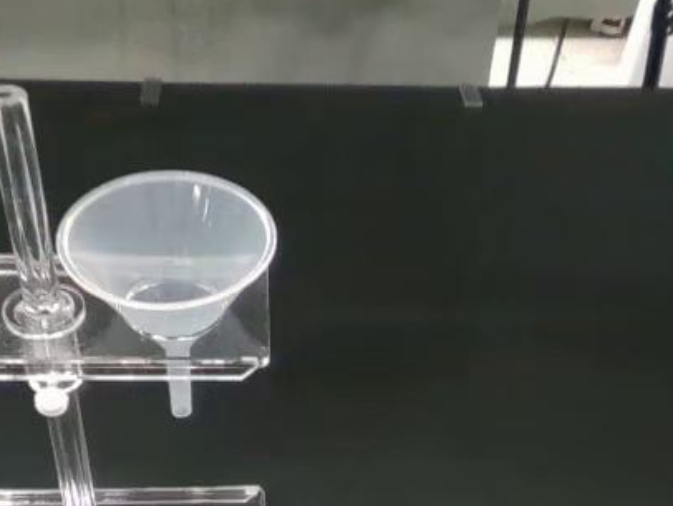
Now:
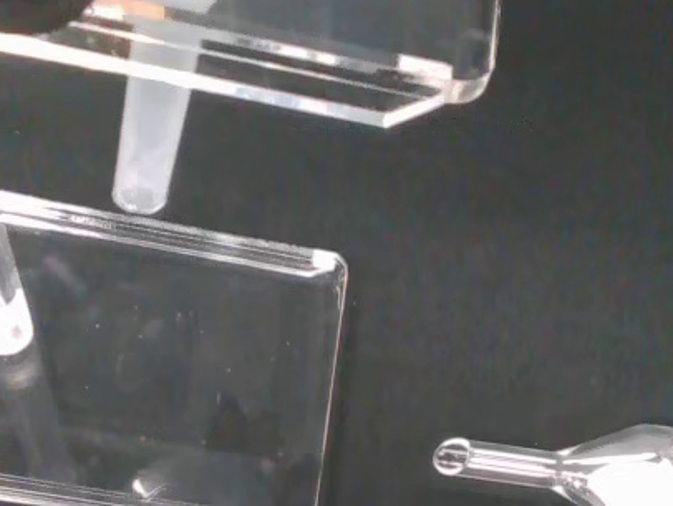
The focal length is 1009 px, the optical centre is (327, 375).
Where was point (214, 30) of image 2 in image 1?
[177, 359]
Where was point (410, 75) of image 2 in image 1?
[245, 362]
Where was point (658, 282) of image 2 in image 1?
[436, 470]
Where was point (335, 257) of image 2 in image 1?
[257, 488]
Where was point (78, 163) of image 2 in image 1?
[111, 469]
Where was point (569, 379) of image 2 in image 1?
out of view
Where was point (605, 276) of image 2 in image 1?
[406, 472]
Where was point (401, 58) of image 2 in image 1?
[242, 357]
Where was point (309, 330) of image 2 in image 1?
out of view
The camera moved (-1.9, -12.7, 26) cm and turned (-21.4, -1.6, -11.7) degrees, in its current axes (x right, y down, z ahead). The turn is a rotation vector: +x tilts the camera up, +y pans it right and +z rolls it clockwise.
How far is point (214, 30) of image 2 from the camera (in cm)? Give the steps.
In image 1: (177, 359)
Lens distortion: small
With the camera's turn undone = (177, 359) rotated by (21.4, 1.6, 11.7) degrees = (242, -66)
Parallax in y = -66 - 30 = -96 px
Pixels from centre = -66 - 375 = -441 px
Depth = (focal length × move down - pixels from centre × move ahead) / parallax = (1009 × (-12.7) - (-441) × 26) / (-96) = (-12814.3 - (-11466)) / (-96) = -1348.3 / (-96) = 14.0 cm
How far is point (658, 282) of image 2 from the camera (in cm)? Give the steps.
In image 1: (436, 470)
Lens distortion: small
With the camera's turn undone = (436, 470) rotated by (21.4, 1.6, 11.7) degrees = (486, 112)
Parallax in x = 486 - 658 = -172 px
Pixels from centre = 486 - 327 = 159 px
Depth = (focal length × move right - pixels from centre × move ahead) / parallax = (1009 × (-1.9) - 159 × 26) / (-172) = (-1917.1 - 4134) / (-172) = -6051.1 / (-172) = 35.2 cm
